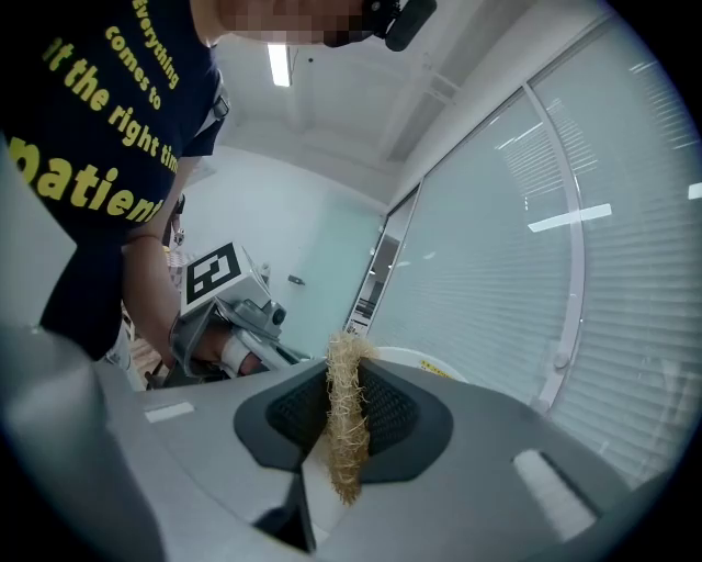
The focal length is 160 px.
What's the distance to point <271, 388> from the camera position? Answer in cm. I'd estimate 6.1 centimeters.
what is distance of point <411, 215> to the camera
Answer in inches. 52.6 inches.
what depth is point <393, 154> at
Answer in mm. That's 2329 millimeters.
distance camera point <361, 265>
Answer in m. Around 2.207 meters.
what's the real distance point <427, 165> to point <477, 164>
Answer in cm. approx 83.3 centimeters
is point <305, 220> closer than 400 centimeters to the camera yep
